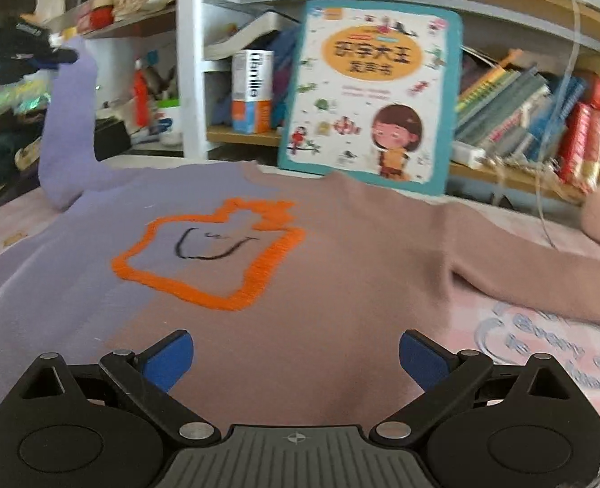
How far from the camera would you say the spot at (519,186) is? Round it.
around 16 inches
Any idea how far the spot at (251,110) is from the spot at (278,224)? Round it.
around 12 inches
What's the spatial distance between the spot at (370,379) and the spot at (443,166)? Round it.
around 14 inches
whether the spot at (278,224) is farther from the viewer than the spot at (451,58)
no
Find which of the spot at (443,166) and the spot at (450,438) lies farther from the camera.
the spot at (443,166)
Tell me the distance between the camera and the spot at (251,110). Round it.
around 20 inches
